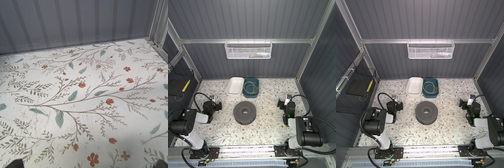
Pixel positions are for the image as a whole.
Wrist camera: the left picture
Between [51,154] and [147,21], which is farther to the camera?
[147,21]

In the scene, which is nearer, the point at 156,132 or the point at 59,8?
the point at 156,132

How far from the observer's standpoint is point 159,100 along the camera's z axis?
0.809 ft

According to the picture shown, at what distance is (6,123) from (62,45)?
30.2 centimetres

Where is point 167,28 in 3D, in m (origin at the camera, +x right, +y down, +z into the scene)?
(0.261, -0.164, 0.418)

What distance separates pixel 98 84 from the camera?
29.5 cm

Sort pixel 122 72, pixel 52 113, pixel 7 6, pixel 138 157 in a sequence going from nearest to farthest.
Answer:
1. pixel 138 157
2. pixel 52 113
3. pixel 122 72
4. pixel 7 6

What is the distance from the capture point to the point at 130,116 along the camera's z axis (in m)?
0.228

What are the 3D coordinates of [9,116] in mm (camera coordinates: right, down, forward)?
(-140, 58, 255)

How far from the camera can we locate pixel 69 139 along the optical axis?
0.210 meters

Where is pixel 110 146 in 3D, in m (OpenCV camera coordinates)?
(0.040, 0.088, 0.194)

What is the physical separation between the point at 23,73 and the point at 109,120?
9.67 inches

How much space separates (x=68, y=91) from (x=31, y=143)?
0.379ft

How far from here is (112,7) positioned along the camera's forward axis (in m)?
0.407

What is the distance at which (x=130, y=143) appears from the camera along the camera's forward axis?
0.194 metres

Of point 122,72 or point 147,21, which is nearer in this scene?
point 122,72

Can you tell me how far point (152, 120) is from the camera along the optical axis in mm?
218

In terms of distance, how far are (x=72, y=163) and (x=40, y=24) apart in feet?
1.249

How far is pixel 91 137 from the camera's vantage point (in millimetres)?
209

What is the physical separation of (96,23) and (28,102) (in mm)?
307

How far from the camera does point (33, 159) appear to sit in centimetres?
19.4

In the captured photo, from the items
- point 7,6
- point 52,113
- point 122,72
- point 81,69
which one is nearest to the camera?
point 52,113

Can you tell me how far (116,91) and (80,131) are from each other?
4.33 inches
